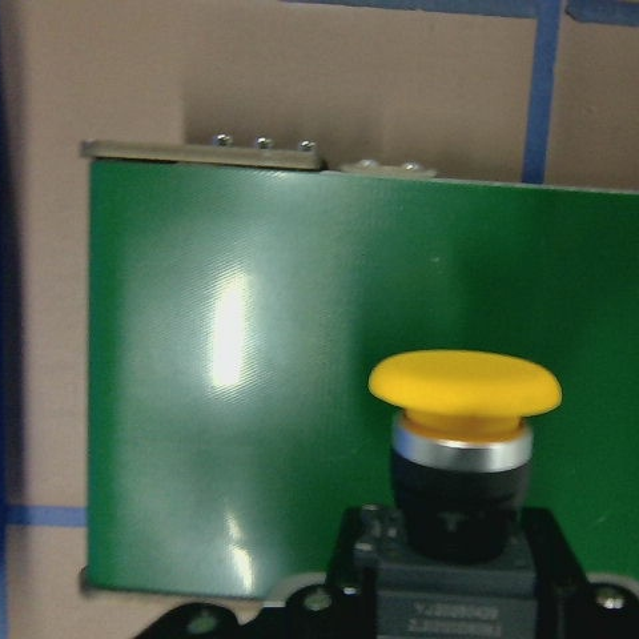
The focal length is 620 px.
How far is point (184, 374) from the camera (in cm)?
19.8
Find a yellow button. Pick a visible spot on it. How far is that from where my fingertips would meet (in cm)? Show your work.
Where the fingertips would meet: at (455, 542), depth ≈ 16.0 cm
Yellow button: at (465, 396), depth ≈ 13.3 cm
Forward = object depth - fingertip depth = 13.3 - 16.0 = -2.7 cm
Right of the fingertips ≈ 0.0 cm
Down from the fingertips ≈ -4.2 cm
Straight-line distance = √(forward² + right² + down²) = √((-2.7)² + 0.0² + (-4.2)²) = 5.0 cm
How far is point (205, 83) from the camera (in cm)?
24.1
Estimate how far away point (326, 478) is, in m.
0.20
